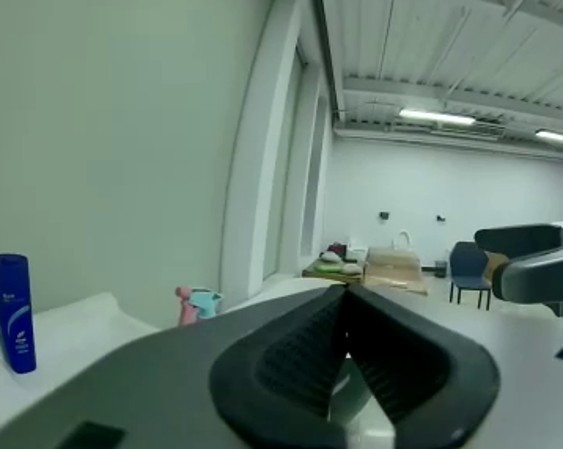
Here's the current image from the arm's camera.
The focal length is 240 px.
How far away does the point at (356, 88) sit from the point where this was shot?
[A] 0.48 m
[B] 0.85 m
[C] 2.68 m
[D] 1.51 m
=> [C]
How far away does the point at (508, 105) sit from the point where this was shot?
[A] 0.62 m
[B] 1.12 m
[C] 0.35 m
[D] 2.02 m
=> [D]
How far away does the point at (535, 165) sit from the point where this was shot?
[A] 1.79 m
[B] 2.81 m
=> [B]
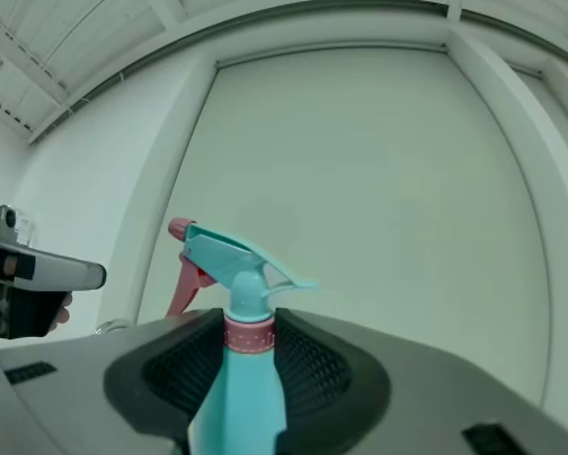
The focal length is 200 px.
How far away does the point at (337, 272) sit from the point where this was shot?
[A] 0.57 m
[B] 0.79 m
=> [A]
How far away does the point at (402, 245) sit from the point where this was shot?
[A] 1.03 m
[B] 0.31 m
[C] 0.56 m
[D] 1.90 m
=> [C]
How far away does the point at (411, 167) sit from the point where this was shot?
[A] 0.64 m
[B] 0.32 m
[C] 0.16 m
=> [A]
